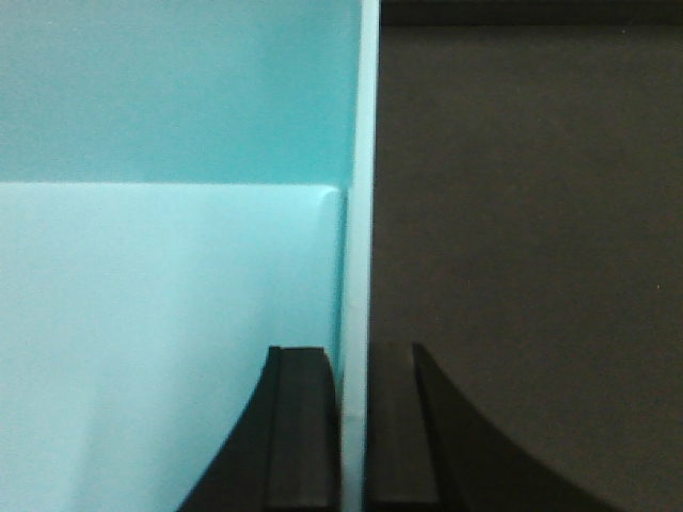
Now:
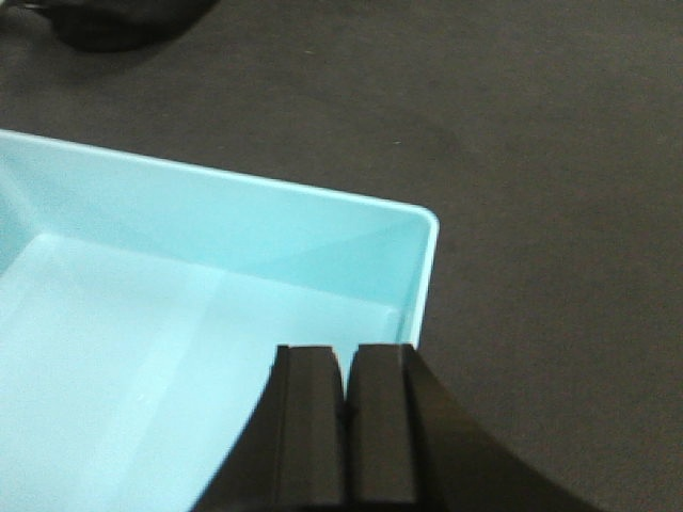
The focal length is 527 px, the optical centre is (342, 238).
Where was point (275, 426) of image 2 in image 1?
on the gripper
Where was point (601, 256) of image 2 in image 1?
[495, 292]
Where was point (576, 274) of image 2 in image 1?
[478, 311]
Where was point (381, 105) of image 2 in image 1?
hidden
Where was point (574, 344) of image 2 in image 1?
[480, 370]
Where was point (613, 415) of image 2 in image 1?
[510, 422]
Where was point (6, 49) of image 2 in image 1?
out of view
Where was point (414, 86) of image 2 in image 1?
hidden
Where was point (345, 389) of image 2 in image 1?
on the gripper
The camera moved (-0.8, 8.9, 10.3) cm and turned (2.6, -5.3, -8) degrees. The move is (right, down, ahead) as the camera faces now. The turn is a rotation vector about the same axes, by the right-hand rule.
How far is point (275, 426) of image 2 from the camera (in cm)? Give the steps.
In image 1: it moves with the camera, so can't triangulate
Depth by eye ≈ 8.4 cm
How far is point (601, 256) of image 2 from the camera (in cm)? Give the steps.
In image 1: (495, 292)
Lens distortion: small
With the camera's turn undone = (495, 292) rotated by (-2.6, 5.3, 8) degrees = (539, 343)
Shift in y = 343 − 256 = 87 px
Pixels from centre = 343 − 238 = 105 px
Depth = (focal length × move down − pixels from centre × move ahead) ÷ shift = (527 × 8.9 − 105 × 10.3) ÷ 87 = (4690.3 − 1081.5) ÷ 87 = 3608.8 ÷ 87 = 41.5 cm
